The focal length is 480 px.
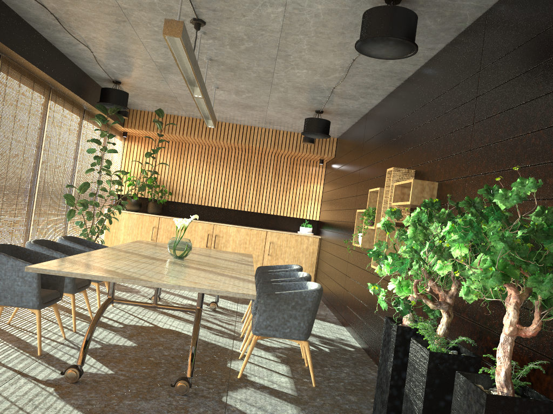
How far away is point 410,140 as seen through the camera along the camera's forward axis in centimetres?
549

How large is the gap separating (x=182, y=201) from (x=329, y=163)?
11.9 feet

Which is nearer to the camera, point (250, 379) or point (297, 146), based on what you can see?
point (250, 379)

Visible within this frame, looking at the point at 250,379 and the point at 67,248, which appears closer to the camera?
the point at 250,379

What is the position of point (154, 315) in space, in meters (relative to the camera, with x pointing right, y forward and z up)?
(-1.70, 6.65, -1.50)

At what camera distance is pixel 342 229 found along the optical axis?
867cm

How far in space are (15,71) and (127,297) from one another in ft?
11.9

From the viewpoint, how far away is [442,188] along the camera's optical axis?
14.4 feet

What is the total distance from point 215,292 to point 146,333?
2275 mm

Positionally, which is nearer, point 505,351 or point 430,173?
point 505,351

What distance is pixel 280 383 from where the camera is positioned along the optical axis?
15.0 feet

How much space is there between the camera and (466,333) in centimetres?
356

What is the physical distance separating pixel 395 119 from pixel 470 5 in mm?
2368

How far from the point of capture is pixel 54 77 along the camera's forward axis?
6667 millimetres

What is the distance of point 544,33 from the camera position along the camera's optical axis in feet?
10.1

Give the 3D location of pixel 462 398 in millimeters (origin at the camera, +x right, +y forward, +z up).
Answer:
(933, 2409, -966)

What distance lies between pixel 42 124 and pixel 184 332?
147 inches

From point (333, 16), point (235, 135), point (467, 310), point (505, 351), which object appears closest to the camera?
point (505, 351)

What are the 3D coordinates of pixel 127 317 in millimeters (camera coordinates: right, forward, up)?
(-1965, 6303, -1461)

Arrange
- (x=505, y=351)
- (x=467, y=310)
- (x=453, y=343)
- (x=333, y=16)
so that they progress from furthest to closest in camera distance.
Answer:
1. (x=333, y=16)
2. (x=467, y=310)
3. (x=453, y=343)
4. (x=505, y=351)

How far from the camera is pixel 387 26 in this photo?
374 centimetres

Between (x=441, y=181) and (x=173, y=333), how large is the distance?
3.59 meters

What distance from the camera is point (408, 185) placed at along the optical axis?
4.85 meters
